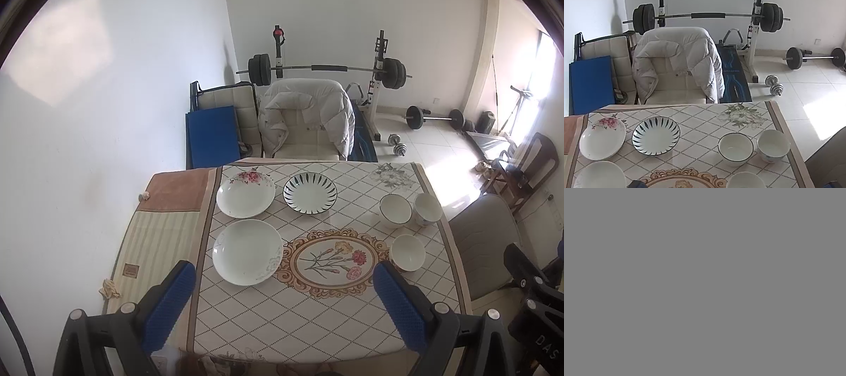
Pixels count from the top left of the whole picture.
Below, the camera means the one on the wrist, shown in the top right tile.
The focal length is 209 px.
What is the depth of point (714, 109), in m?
0.84
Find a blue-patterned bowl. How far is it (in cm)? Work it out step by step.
Position in the image: (773, 145)
Edge pixels: (763, 131), (781, 158)
Size in the image = sqrt((781 - 763)**2 + (158 - 131)**2) = 32 px
True size ~ 11.3 cm
Distance from the camera = focal length * true size / size in the image = 209 * 11.3 / 32 = 73.8 cm
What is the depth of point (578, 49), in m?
1.03
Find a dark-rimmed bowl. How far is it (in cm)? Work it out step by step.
Position in the image: (736, 148)
Edge pixels: (722, 156), (750, 139)
Size in the image = sqrt((750 - 722)**2 + (156 - 139)**2) = 33 px
True size ~ 11.0 cm
Distance from the camera = focal length * true size / size in the image = 209 * 11.0 / 33 = 69.7 cm
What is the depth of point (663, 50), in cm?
115.3
